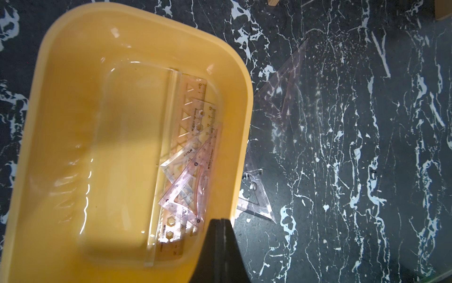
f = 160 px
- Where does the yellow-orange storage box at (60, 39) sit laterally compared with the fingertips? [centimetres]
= 11.5 left
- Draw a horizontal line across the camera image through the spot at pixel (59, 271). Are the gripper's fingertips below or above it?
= Above.
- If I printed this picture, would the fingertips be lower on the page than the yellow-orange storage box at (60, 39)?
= Yes.
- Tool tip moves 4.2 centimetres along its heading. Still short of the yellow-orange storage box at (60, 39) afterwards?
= Yes.
